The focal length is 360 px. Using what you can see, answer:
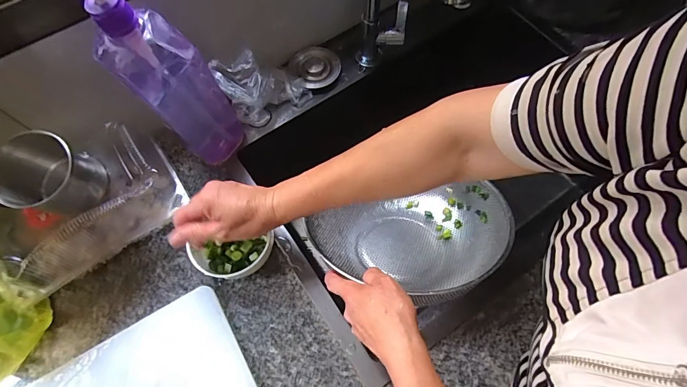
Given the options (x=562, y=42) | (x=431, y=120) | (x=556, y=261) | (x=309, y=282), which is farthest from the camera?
(x=562, y=42)

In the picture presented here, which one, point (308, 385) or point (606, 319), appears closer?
point (606, 319)

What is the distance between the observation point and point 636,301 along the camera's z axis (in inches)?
8.37

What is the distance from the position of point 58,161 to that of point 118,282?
0.560 feet

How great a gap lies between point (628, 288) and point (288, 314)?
1.170 ft

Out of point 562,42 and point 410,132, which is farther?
point 562,42

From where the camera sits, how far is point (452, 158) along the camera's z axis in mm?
321

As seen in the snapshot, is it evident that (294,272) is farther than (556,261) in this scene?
Yes

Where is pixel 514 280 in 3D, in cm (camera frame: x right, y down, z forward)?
(22.5, 11.5, 47.2)

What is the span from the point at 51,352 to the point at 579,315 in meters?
0.580

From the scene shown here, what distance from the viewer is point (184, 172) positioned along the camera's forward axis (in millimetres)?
540

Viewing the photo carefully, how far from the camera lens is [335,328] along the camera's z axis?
0.450 metres

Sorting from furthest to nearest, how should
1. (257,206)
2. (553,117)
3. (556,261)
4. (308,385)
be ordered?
(308,385)
(257,206)
(556,261)
(553,117)

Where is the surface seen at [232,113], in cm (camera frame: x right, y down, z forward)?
(-16.3, -11.7, 52.5)

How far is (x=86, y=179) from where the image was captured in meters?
0.421

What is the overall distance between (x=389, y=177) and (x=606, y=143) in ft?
0.557

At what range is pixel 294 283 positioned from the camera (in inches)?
18.64

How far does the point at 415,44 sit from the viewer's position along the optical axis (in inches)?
25.14

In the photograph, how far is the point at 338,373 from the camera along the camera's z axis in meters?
0.432

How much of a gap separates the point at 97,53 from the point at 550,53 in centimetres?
68.5

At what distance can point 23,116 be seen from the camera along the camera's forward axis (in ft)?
1.415

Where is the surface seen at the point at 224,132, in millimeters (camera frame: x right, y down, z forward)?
(-175, -90, 527)

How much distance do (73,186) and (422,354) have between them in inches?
15.98
